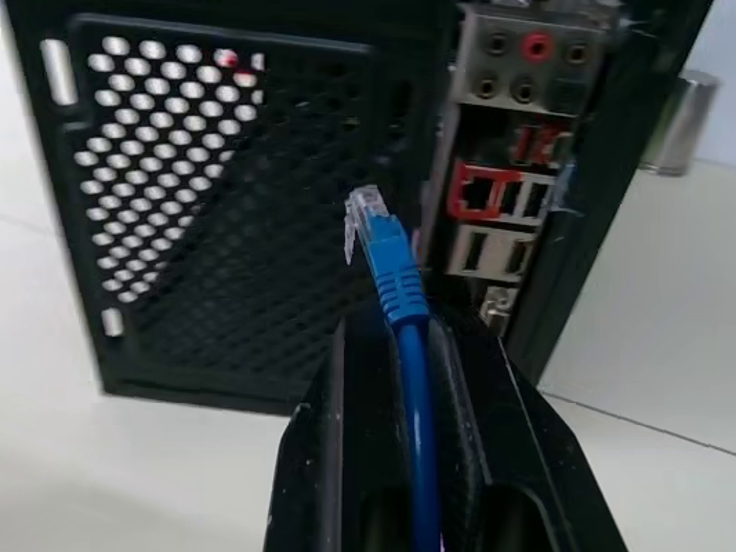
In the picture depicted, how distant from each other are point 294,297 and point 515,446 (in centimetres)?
15.4

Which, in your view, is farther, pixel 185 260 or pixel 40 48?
pixel 185 260

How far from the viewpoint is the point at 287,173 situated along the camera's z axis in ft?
0.577

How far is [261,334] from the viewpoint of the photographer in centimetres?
22.0

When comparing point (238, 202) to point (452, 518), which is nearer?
point (452, 518)

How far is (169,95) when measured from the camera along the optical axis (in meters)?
0.161

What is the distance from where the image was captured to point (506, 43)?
15.2cm

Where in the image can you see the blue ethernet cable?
[390, 264]

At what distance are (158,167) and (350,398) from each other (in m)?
0.138

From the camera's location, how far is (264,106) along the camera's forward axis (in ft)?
0.533

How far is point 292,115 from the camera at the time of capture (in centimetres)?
16.4

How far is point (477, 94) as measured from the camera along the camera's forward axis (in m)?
0.160

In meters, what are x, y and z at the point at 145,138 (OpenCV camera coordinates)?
(-0.070, -0.043, 0.169)

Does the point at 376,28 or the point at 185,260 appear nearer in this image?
the point at 376,28

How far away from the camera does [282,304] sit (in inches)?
8.29

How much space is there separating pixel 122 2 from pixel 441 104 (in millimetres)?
94

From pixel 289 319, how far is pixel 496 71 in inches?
4.62

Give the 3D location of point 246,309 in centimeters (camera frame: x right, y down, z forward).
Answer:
(-4.7, 1.3, 21.2)
